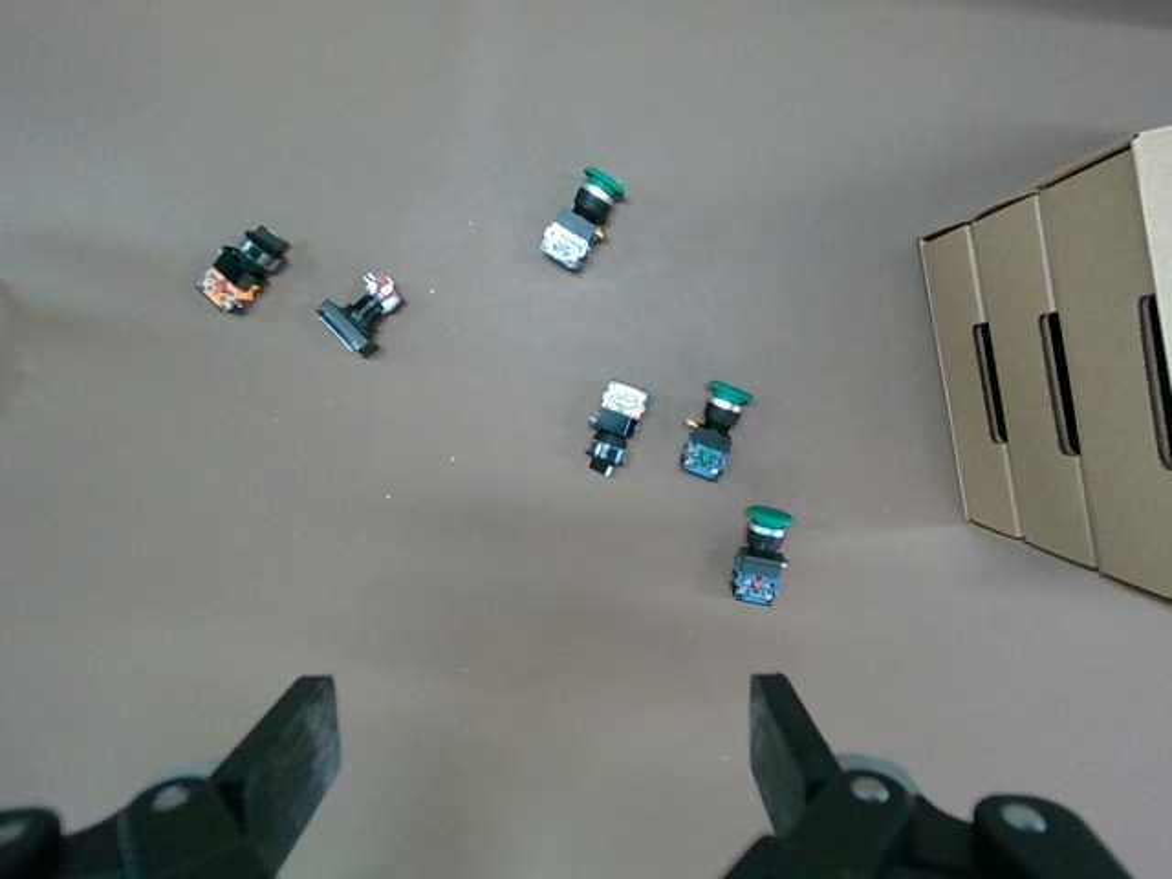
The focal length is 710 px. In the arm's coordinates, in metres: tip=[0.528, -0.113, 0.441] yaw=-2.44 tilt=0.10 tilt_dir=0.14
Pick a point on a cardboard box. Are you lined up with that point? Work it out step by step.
Cardboard box: pixel (1022, 315)
Where the gripper would land: (617, 479)
Error right in the picture ≈ 0.266 m
Error up in the picture ≈ 0.121 m
Picture right, in the arm's axes = (cos(yaw), sin(yaw)) = (cos(-2.44), sin(-2.44)) = (-0.764, -0.645)
Picture up, in the arm's axes = (-sin(yaw), cos(yaw)) = (0.645, -0.764)
Move = error right · picture right + error up · picture up = 0.266 · (-0.764, -0.645) + 0.121 · (0.645, -0.764) = (-0.125, -0.264) m
Target = tip + move = (0.528, -0.113) + (-0.125, -0.264) = (0.403, -0.377) m
Distance to move = √((-0.125)² + (-0.264)²) = 0.292 m
Lined up (within 0.02 m)? 0.292 ≥ 0.02, so no
